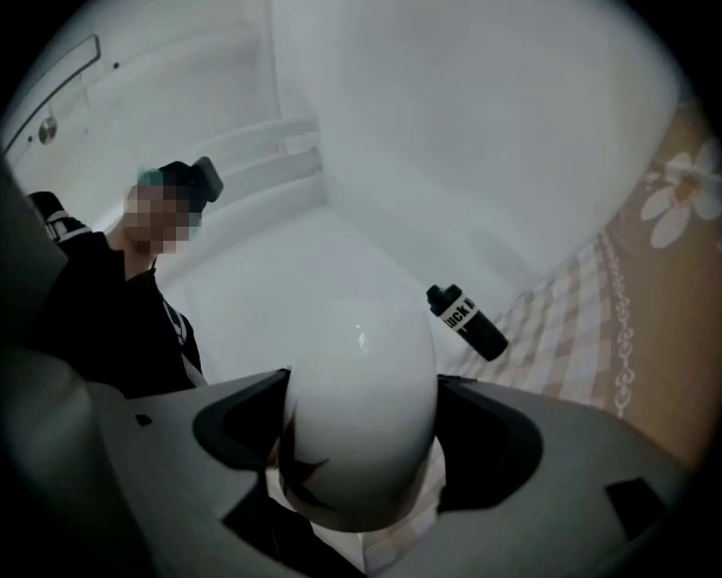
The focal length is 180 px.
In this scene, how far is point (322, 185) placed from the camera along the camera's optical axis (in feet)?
3.229

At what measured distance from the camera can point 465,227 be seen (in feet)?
1.545

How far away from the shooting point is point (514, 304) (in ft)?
1.345

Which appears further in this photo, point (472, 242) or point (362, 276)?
point (362, 276)

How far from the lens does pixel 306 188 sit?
38.04 inches

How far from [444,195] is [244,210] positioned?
97.9 cm

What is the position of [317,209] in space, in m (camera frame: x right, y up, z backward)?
(-0.276, 0.506, -1.052)

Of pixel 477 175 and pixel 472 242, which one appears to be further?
pixel 472 242

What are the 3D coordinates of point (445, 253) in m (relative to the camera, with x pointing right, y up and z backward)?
(0.298, 0.126, -0.584)

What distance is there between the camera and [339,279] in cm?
78.5

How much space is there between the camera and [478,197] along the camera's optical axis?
391 mm

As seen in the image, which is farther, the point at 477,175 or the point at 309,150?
the point at 309,150

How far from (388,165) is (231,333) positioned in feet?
2.965

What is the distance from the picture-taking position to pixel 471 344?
14.40 inches

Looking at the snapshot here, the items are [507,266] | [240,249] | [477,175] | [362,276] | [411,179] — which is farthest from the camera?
[240,249]

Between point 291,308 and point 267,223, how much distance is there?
0.602m

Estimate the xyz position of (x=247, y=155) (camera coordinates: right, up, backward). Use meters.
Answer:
(-0.548, 0.647, -0.641)

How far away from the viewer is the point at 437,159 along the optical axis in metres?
0.413

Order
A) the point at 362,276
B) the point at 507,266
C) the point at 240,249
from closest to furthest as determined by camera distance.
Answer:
the point at 507,266
the point at 362,276
the point at 240,249

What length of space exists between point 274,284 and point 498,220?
86.5cm

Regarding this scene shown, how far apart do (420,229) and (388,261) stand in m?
0.254

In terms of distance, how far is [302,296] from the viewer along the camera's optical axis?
73.5cm

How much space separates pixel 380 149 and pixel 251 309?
0.817 m
